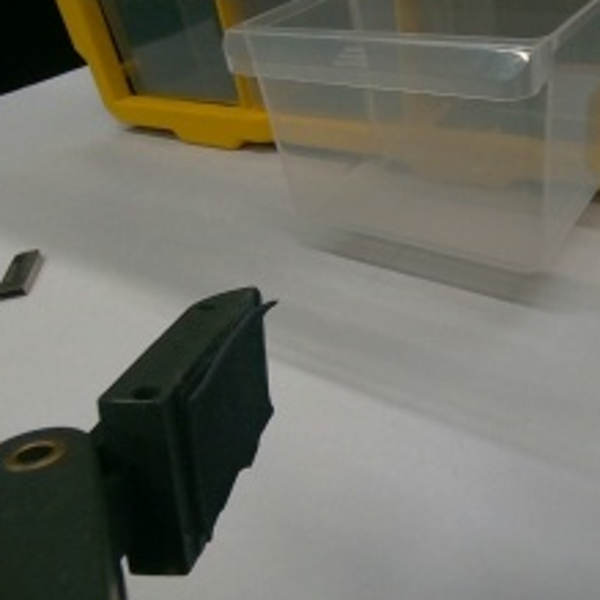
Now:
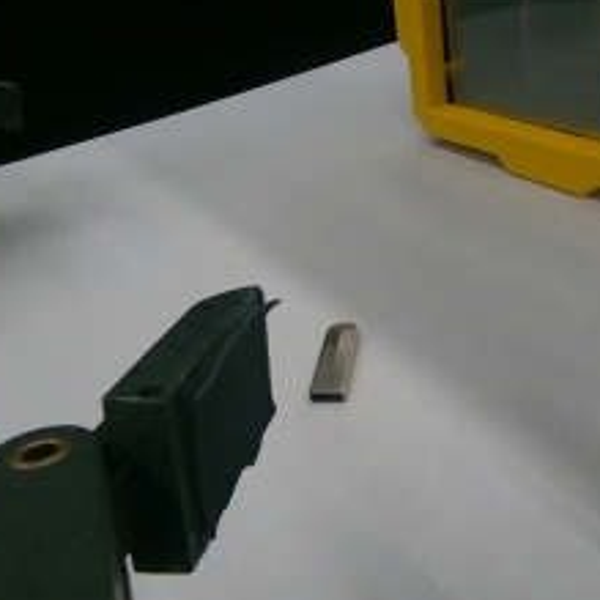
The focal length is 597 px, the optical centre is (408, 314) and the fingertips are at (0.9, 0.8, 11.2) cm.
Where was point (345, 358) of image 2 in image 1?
[29, 270]
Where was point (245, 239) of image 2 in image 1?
out of view
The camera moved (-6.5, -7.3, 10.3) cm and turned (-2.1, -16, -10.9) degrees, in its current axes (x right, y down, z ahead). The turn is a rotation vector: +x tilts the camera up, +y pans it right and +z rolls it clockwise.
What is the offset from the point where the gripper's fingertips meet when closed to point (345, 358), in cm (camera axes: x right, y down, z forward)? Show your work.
Same point in image 1: (29, 270)
Lens distortion: small
Without the rotation = (29, 270) rotated by (2.1, 16, 10.9) degrees = (245, 206)
Shift in y = 206 - 358 = -152 px
Pixels from centre = 206 - 314 = -108 px
Depth = (focal length · move down - pixels from centre · move ahead) / shift = (597 · (-7.3) - (-108) · 10.3) / (-152) = (-4358.1 - (-1112.4)) / (-152) = -3245.7 / (-152) = 21.4 cm
Right of the camera = (x - centre x) · depth / focal length = (345 - 408) · 21.4 / 597 = -2.3 cm
Down from the camera = (y - centre y) · depth / focal length = (358 - 314) · 21.4 / 597 = 1.6 cm
From the fingertips = (right, down, depth) - fingertips = (-2.3, 1.6, 21.4) - (0.9, 0.8, 11.2) = (-3.2, 0.8, 10.2) cm
Between the fingers? no
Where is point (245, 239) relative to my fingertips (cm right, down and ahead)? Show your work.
Same point in image 1: out of view, so can't triangulate
Depth ≈ 29.5 cm
Right of the camera = (x - centre x) · depth / focal length = (245 - 408) · 29.5 / 597 = -8.1 cm
Down from the camera = (y - centre y) · depth / focal length = (239 - 314) · 29.5 / 597 = -3.7 cm
From the fingertips = (right, down, depth) - fingertips = (-8.1, -3.7, 29.5) - (0.9, 0.8, 11.2) = (-9.0, -4.5, 18.3) cm
Between the fingers? no
